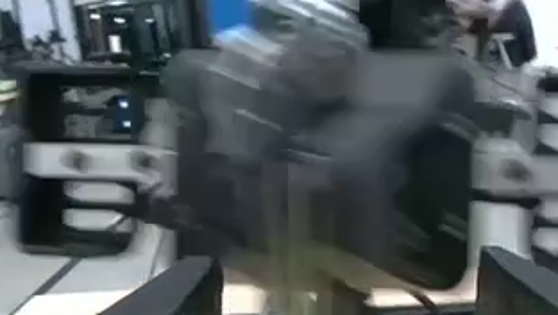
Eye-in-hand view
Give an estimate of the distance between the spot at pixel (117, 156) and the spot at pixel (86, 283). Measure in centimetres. 293.4
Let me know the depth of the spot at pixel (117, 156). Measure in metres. 0.169
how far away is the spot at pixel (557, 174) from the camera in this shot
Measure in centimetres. 15.4
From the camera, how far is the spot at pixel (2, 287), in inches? 115.9
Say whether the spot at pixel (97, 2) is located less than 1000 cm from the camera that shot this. Yes
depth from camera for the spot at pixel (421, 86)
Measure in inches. 5.3
